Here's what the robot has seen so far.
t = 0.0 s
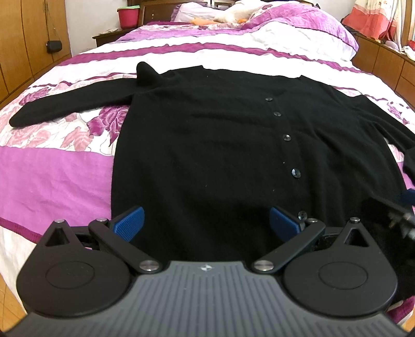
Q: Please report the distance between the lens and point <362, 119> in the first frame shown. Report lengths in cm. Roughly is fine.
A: 30
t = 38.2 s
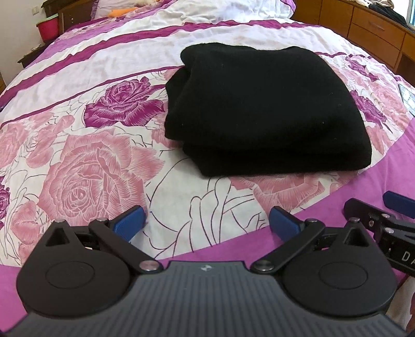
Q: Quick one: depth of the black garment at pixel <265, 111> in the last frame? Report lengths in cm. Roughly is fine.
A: 15
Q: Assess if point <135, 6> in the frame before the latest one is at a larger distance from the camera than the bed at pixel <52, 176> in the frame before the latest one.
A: yes
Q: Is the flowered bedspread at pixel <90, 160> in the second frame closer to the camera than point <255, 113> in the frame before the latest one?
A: yes
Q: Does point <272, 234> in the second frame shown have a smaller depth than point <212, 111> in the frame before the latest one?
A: yes
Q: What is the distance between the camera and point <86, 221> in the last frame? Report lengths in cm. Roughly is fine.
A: 14
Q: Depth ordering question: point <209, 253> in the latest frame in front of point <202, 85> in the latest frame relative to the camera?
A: yes
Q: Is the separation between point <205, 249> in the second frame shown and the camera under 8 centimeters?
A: no
